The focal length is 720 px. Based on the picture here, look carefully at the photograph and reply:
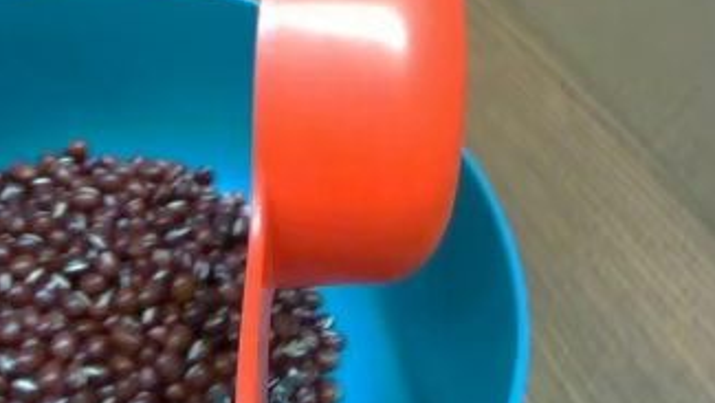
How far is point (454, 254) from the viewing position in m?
0.185

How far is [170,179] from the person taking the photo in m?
0.219

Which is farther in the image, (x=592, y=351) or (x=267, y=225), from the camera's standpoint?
(x=592, y=351)

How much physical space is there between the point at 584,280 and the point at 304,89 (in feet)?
0.837

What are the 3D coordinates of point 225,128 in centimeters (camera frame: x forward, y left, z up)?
(22.2, 4.2, 2.3)

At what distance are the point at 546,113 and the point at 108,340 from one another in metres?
0.286

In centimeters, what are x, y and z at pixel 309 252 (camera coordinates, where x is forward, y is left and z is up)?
(10.3, 0.7, -0.7)

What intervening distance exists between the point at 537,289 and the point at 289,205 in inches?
9.11

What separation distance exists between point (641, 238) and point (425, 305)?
19.7 cm

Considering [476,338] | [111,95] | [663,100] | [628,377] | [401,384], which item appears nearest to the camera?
[476,338]

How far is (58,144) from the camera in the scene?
0.695 feet

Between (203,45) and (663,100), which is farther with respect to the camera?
(663,100)

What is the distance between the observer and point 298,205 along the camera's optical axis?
0.321 feet

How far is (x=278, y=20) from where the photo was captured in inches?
3.72

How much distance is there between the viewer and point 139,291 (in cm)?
18.3

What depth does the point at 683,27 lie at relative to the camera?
0.373m

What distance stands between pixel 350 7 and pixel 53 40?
0.425ft

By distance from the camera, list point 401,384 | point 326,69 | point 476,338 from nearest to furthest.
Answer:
point 326,69 → point 476,338 → point 401,384

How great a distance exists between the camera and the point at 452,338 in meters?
0.178

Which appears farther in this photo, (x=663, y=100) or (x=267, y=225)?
(x=663, y=100)

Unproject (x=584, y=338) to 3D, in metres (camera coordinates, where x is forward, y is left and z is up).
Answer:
(0.301, -0.090, -0.055)

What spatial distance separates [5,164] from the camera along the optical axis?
203 mm

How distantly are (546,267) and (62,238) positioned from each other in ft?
0.692
